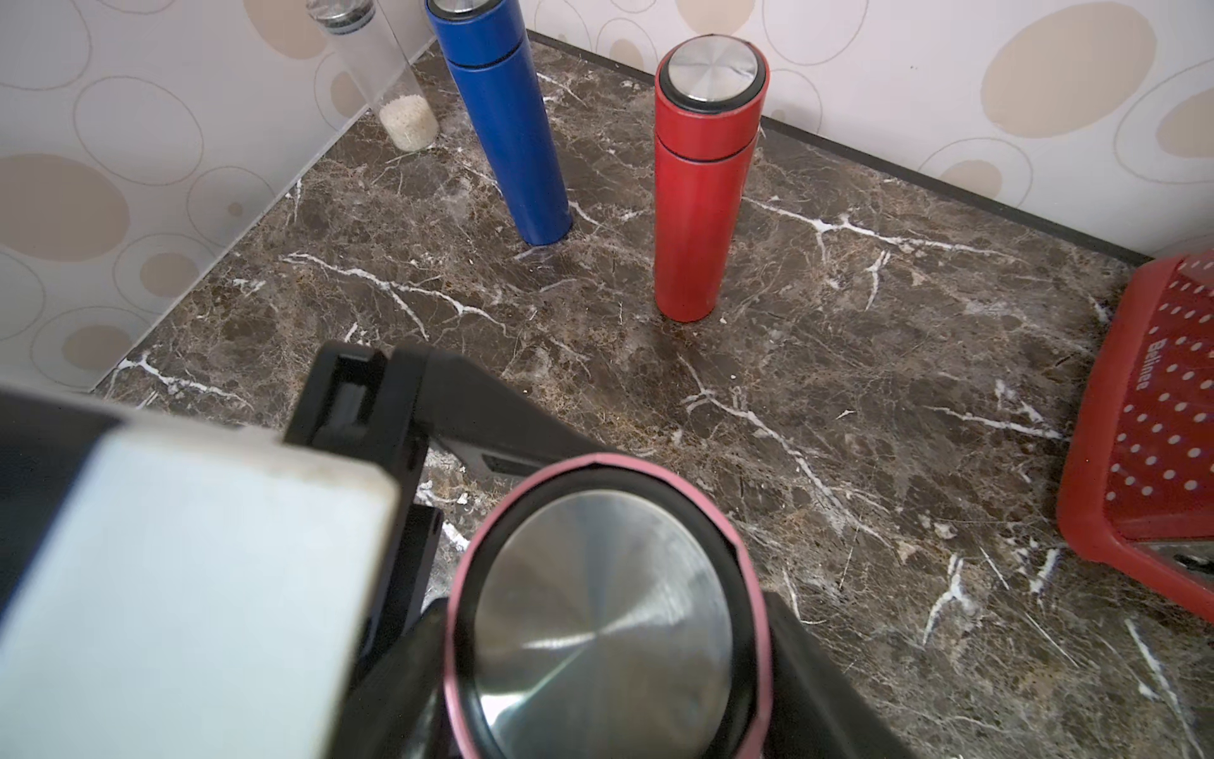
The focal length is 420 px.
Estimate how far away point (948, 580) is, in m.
0.334
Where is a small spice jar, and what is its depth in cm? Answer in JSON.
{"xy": [360, 35], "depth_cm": 43.6}
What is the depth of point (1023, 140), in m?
0.419
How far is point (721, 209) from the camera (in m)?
0.295
